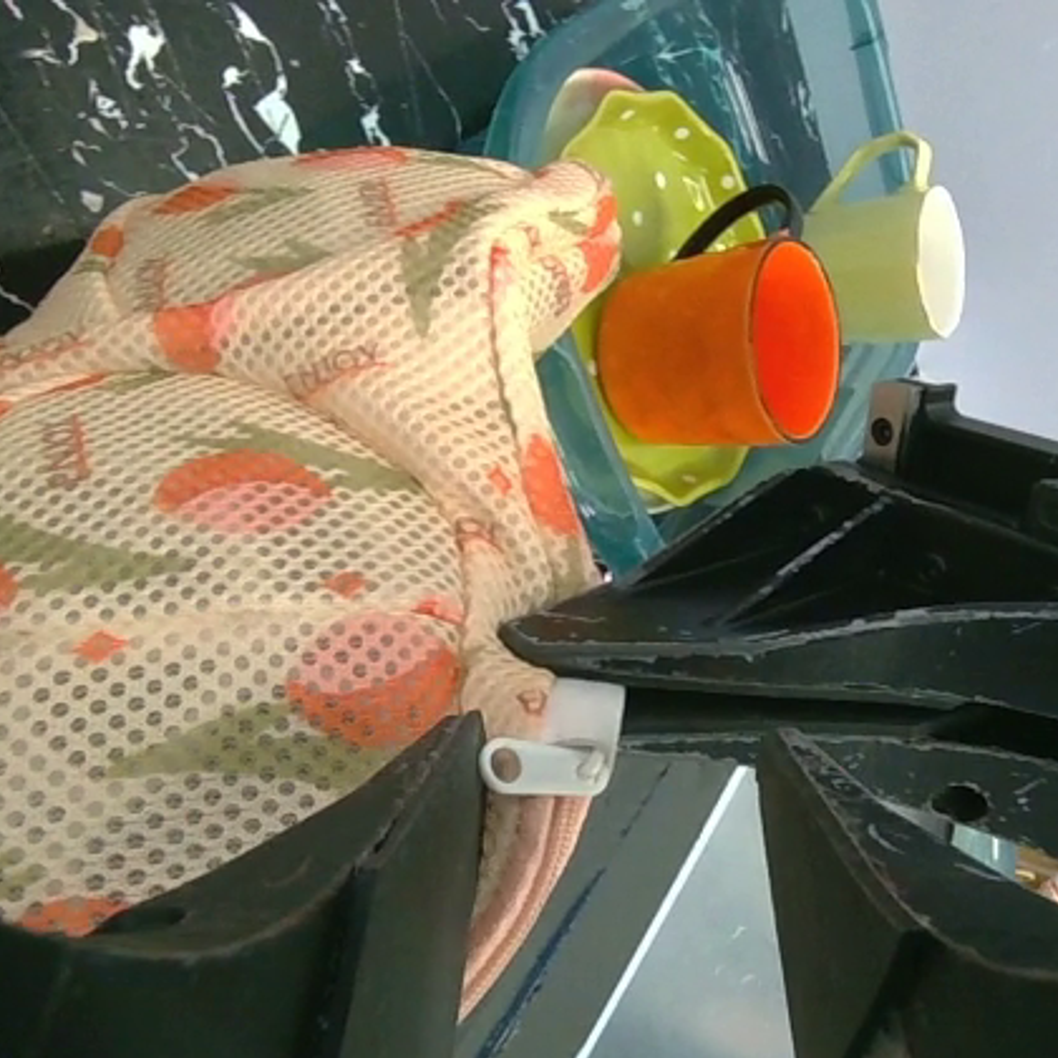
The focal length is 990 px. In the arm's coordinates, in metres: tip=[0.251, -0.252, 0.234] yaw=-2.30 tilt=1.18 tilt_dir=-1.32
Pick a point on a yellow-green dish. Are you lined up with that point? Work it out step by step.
Yellow-green dish: pixel (673, 170)
Going straight down, the gripper lands at: (587, 737)
Error right in the image ≈ 0.288 m
Error up in the image ≈ 0.249 m
Image right, in the arm's axes = (cos(yaw), sin(yaw)) = (cos(-2.30), sin(-2.30)) = (-0.666, -0.746)
Image up, in the arm's axes = (-sin(yaw), cos(yaw)) = (0.746, -0.666)
Move = error right · image right + error up · image up = 0.288 · (-0.666, -0.746) + 0.249 · (0.746, -0.666) = (-0.006, -0.381) m
Goal = tip + move = (0.251, -0.252) + (-0.006, -0.381) = (0.245, -0.633) m
Distance to move = √((-0.006)² + (-0.381)²) = 0.381 m
Lined up (within 0.02 m)? 0.381 ≥ 0.02, so no
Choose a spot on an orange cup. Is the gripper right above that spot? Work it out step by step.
Orange cup: pixel (719, 346)
Going straight down, the gripper lands at: (587, 737)
Error right in the image ≈ 0.229 m
Error up in the image ≈ 0.135 m
Image right, in the arm's axes = (cos(yaw), sin(yaw)) = (cos(-2.30), sin(-2.30)) = (-0.666, -0.746)
Image up, in the arm's axes = (-sin(yaw), cos(yaw)) = (0.746, -0.666)
Move = error right · image right + error up · image up = 0.229 · (-0.666, -0.746) + 0.135 · (0.746, -0.666) = (-0.052, -0.261) m
Goal = tip + move = (0.251, -0.252) + (-0.052, -0.261) = (0.199, -0.513) m
Distance to move = √((-0.052)² + (-0.261)²) = 0.266 m
Lined up (within 0.02 m)? 0.266 ≥ 0.02, so no
